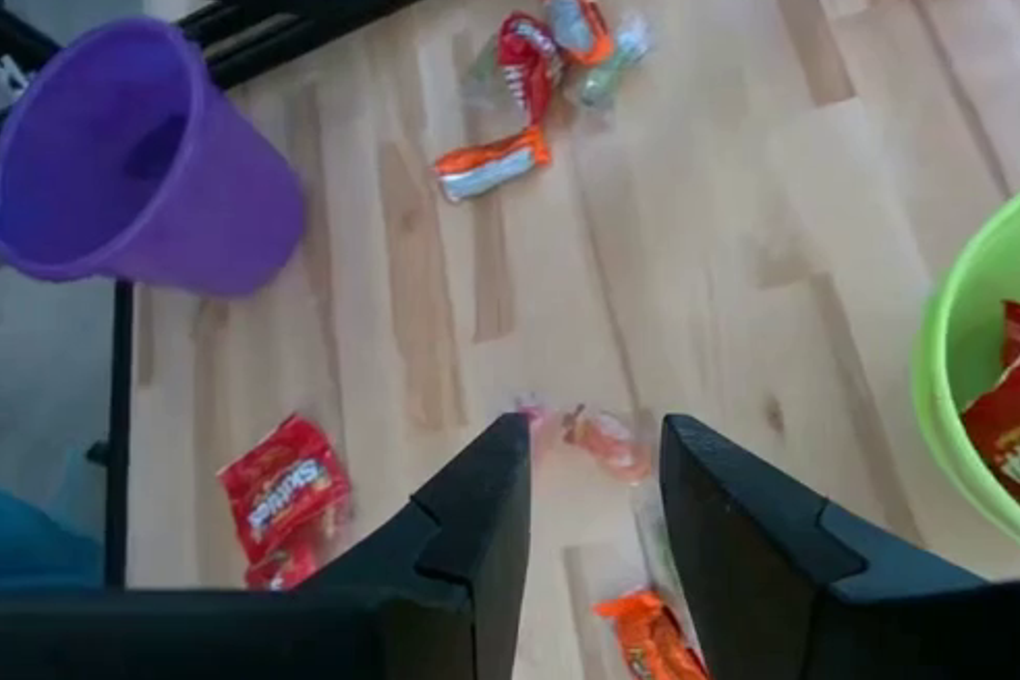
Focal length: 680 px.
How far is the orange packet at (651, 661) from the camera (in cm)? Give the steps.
Physical size ≈ 2.9 cm
Opposite edges: (632, 673), (684, 643)
Size in pixels = √((684 - 632)² + (673 - 643)²) = 60 px
Depth = focal length · physical size / size in pixels = 680 · 2.9 / 60 = 32.9 cm
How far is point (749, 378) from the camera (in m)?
0.358
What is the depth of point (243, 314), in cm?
48.9
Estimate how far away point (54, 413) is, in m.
1.733
